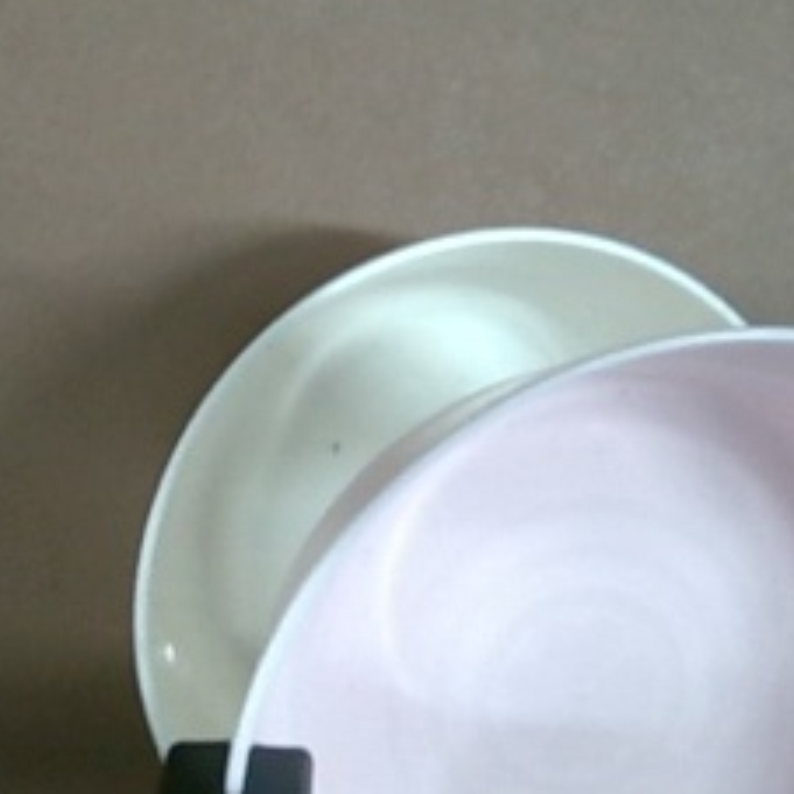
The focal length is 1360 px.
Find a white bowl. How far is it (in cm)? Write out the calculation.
Location: (463, 316)
Edges: (138, 621), (607, 239)
Size in pixels = √((607 − 138)² + (621 − 239)²) = 605 px
Real size ≈ 10.1 cm
Depth = focal length × real size / size in pixels = 1360 × 10.1 / 605 = 22.7 cm
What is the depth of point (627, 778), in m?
0.198
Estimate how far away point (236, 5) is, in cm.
23.4
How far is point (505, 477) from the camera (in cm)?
18.8
